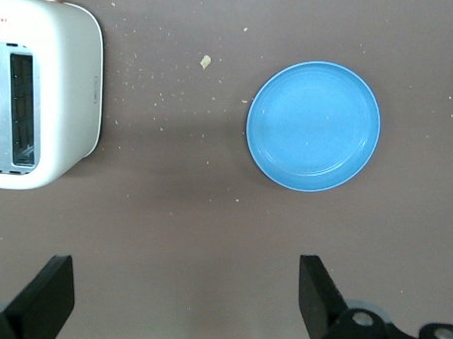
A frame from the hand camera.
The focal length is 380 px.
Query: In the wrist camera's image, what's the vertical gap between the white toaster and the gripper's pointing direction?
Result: up by 7.1 cm
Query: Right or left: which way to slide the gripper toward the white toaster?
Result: left
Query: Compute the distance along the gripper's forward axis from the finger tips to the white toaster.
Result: approx. 29.0 cm
